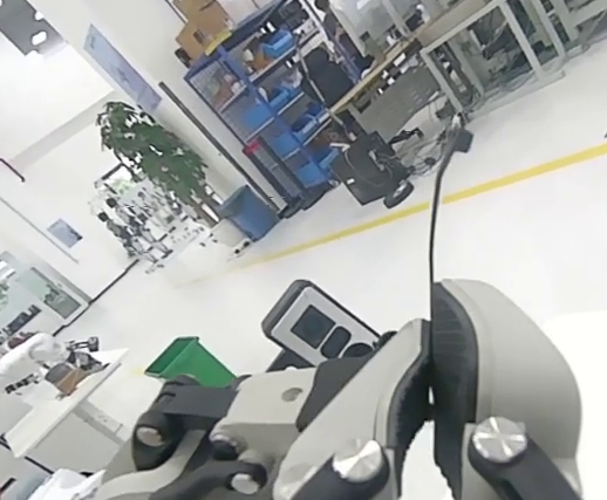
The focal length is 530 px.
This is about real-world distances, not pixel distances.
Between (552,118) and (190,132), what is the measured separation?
11.241ft

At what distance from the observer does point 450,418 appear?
101 mm

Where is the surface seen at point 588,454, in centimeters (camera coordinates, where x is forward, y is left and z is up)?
(38.3, -24.1, -17.4)

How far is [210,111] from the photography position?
5.18 m

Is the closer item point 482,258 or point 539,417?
point 539,417

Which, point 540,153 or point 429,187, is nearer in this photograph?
point 540,153

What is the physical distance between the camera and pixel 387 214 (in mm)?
3559

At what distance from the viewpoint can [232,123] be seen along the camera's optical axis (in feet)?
16.87

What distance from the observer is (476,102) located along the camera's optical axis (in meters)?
4.06

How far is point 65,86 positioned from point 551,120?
20.260 feet

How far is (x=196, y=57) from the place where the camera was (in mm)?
4934

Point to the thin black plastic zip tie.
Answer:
[432, 240]

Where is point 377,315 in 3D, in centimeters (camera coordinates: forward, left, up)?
(249.6, -38.0, -32.8)

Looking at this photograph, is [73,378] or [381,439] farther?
[73,378]

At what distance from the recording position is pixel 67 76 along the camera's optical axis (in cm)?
736.1

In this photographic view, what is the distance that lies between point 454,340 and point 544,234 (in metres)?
2.15

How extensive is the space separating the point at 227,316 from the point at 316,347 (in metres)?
4.06

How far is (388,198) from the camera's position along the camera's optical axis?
3.77 metres
